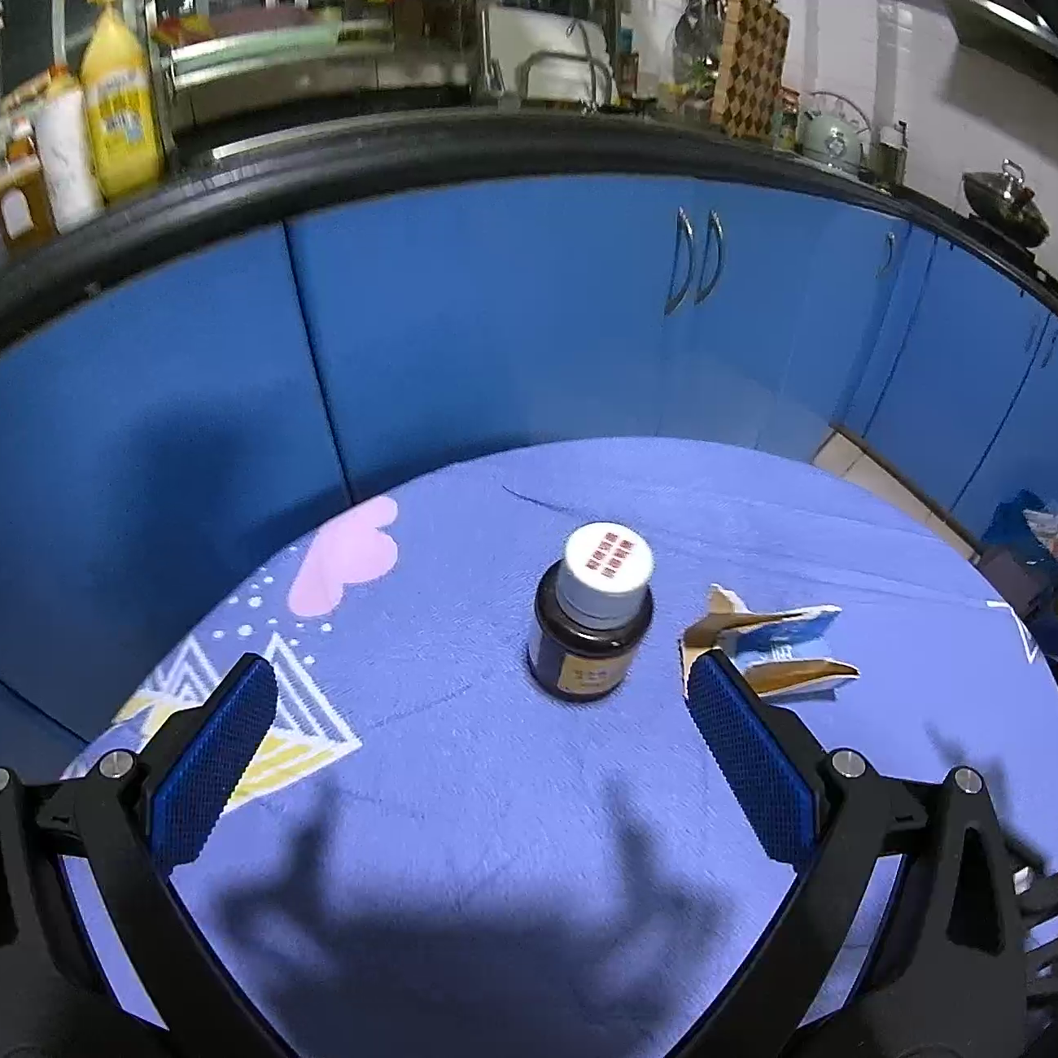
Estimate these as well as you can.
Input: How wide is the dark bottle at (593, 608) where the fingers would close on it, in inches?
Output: 1.6 in wide.
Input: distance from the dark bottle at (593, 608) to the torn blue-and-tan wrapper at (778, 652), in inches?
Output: Approximately 4.6 in.
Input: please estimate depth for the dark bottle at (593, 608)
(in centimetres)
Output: Estimated at 15.8 cm.
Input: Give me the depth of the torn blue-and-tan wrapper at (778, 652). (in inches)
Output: Close to 7.9 in.
